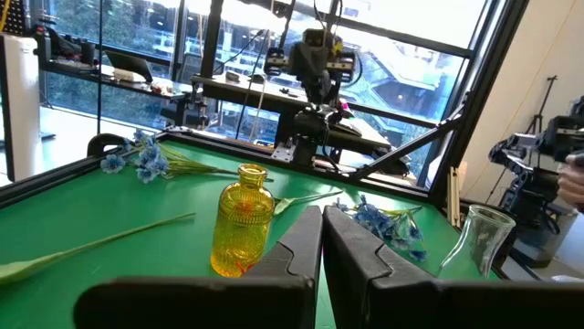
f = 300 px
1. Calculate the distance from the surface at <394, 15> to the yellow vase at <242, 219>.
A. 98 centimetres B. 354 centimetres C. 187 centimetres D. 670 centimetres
B
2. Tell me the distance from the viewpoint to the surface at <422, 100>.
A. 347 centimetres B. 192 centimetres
A
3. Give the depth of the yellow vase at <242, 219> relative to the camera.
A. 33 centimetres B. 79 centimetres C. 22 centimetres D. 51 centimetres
A
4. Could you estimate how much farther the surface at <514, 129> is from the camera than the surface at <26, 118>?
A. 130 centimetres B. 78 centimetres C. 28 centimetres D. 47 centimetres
A
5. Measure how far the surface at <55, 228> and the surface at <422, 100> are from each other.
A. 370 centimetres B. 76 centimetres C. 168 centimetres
A
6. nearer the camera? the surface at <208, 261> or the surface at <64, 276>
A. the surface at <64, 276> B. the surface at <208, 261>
A
